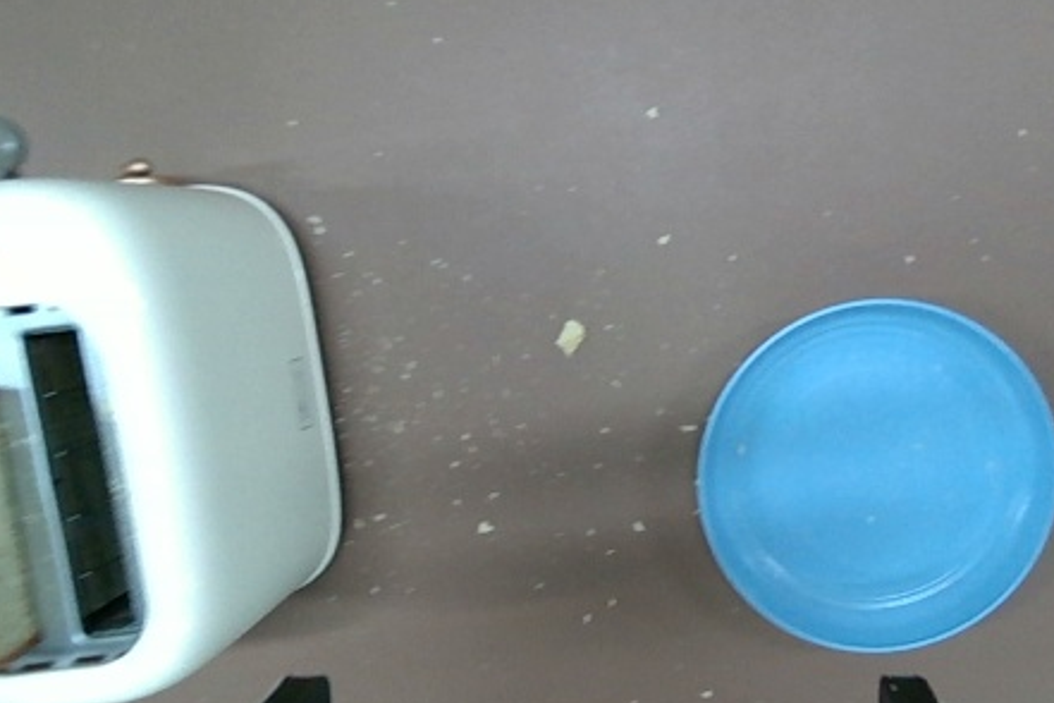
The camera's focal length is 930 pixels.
If the arm reached for the image centre instead of the blue plate seen at x=880, y=467, which way would it be off from the blue plate seen at x=880, y=467, right or left?
left

In a right-to-left scan of the image, is the blue plate seen at x=880, y=467 met before or after the midpoint?
before

